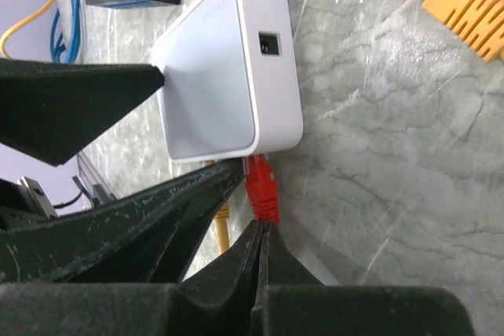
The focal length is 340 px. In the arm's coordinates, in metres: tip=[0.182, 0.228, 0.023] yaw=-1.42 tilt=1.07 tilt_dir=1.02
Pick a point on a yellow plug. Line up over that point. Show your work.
Yellow plug: pixel (493, 23)
Spot straight below the gripper: (263, 228)
Error right in the picture ≈ 0.081 m
Error up in the picture ≈ 0.072 m
Picture right, in the arm's axes = (cos(yaw), sin(yaw)) = (cos(-1.42), sin(-1.42)) = (0.150, -0.989)
Picture up, in the arm's axes = (-sin(yaw), cos(yaw)) = (0.989, 0.150)
Move = error right · picture right + error up · picture up = 0.081 · (0.150, -0.989) + 0.072 · (0.989, 0.150) = (0.083, -0.069) m
New position = tip + move = (0.182, 0.228) + (0.083, -0.069) = (0.265, 0.159) m
Distance to move = √(0.083² + (-0.069)²) = 0.108 m
Lined up already (within 0.02 m)? 0.108 ≥ 0.02, so no
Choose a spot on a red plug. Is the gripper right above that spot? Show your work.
Red plug: pixel (261, 184)
Spot straight below the gripper: (263, 228)
Error right in the picture ≈ -0.003 m
Error up in the picture ≈ 0.020 m
Picture right, in the arm's axes = (cos(yaw), sin(yaw)) = (cos(-1.42), sin(-1.42)) = (0.150, -0.989)
Picture up, in the arm's axes = (-sin(yaw), cos(yaw)) = (0.989, 0.150)
Move = error right · picture right + error up · picture up = -0.003 · (0.150, -0.989) + 0.020 · (0.989, 0.150) = (0.019, 0.006) m
New position = tip + move = (0.182, 0.228) + (0.019, 0.006) = (0.201, 0.234) m
Distance to move = √(0.019² + 0.006²) = 0.01992 m
Lined up (within 0.02 m)? 0.01992 < 0.02, so yes
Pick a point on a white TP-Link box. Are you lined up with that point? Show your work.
White TP-Link box: pixel (222, 52)
Spot straight below the gripper: (263, 228)
Error right in the picture ≈ -0.014 m
Error up in the picture ≈ 0.074 m
Picture right, in the arm's axes = (cos(yaw), sin(yaw)) = (cos(-1.42), sin(-1.42)) = (0.150, -0.989)
Picture up, in the arm's axes = (-sin(yaw), cos(yaw)) = (0.989, 0.150)
Move = error right · picture right + error up · picture up = -0.014 · (0.150, -0.989) + 0.074 · (0.989, 0.150) = (0.071, 0.025) m
New position = tip + move = (0.182, 0.228) + (0.071, 0.025) = (0.253, 0.253) m
Distance to move = √(0.071² + 0.025²) = 0.075 m
Lined up (within 0.02 m)? 0.075 ≥ 0.02, so no
